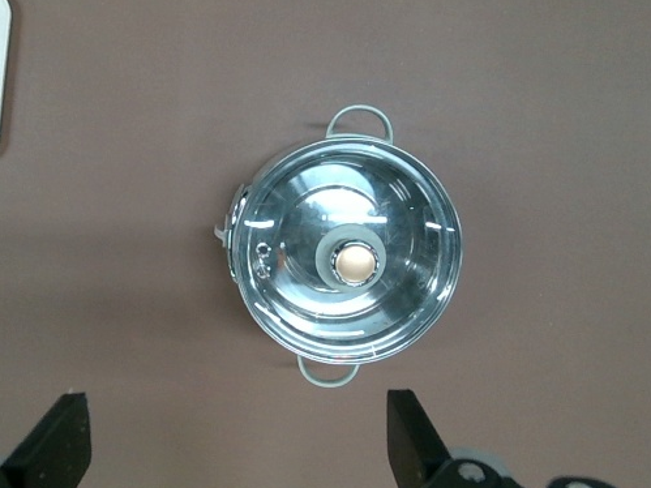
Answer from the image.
[request] How far ahead of the fingertips is the pot near x=339, y=239, measured along the gripper's pointing direction? Reply in plain English.
[reply] Roughly 34.3 cm.
[request] Looking at the image, is the pot near x=339, y=239 situated on the gripper's left or right? Reply in plain English.
[reply] That's right.
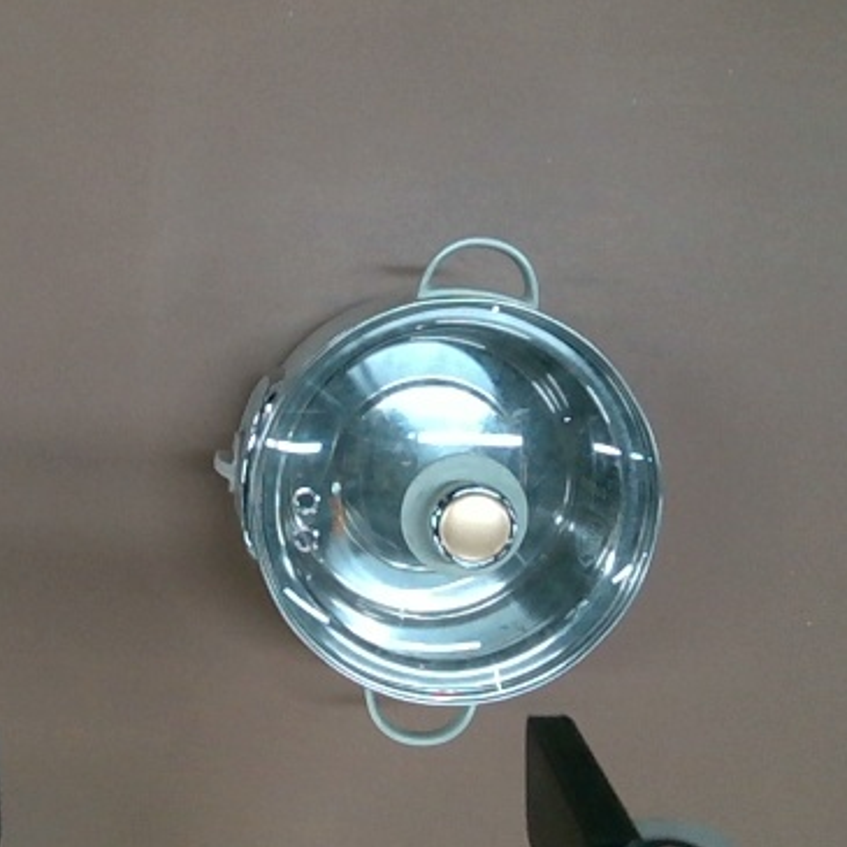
[request] How far ahead of the fingertips is the pot near x=442, y=472, measured along the gripper's pointing direction? Reply in plain English.
[reply] Roughly 33.8 cm.
[request] Looking at the image, is the pot near x=442, y=472 situated on the gripper's left or right? Reply in plain English.
[reply] That's right.
